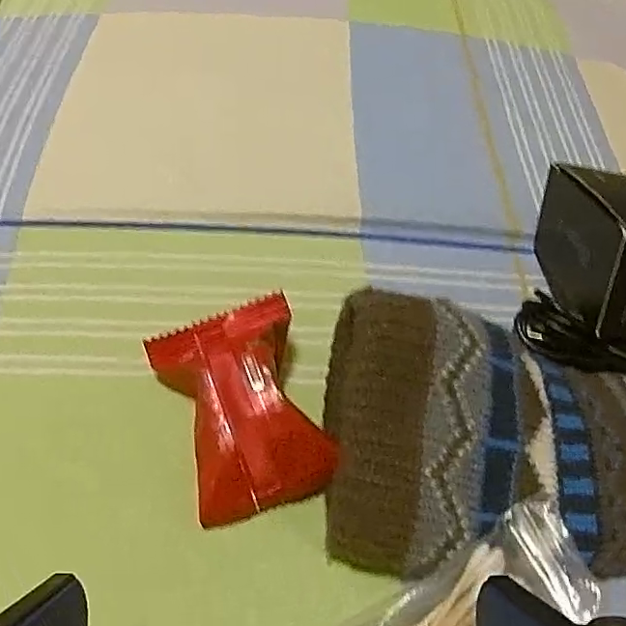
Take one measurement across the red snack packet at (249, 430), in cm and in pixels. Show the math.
Physical span ~ 6.8 cm
Endpoints: (211, 317), (275, 504)
Apparent span = sqrt((275 - 211)**2 + (504 - 317)**2) = 198 px
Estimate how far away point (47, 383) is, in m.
0.252
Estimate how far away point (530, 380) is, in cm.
23.4
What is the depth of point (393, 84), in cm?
35.4
